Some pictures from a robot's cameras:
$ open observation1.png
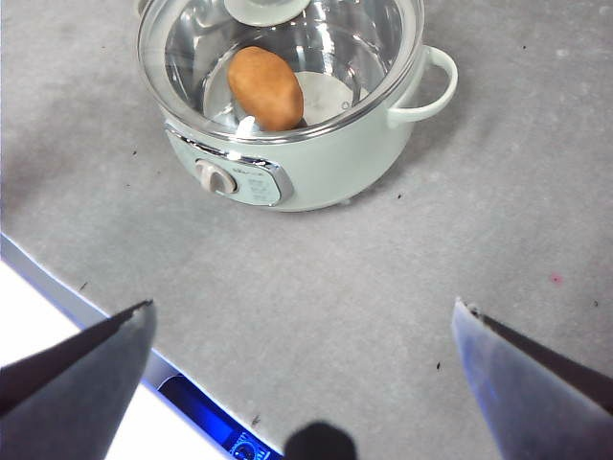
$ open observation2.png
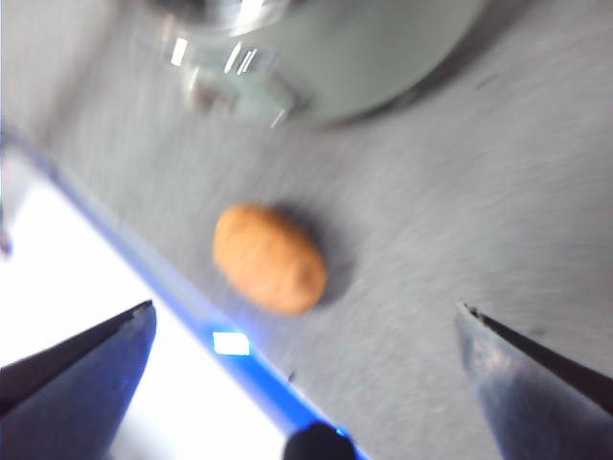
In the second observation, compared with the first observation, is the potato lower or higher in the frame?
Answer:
lower
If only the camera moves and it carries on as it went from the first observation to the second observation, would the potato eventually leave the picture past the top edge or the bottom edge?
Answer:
the bottom edge
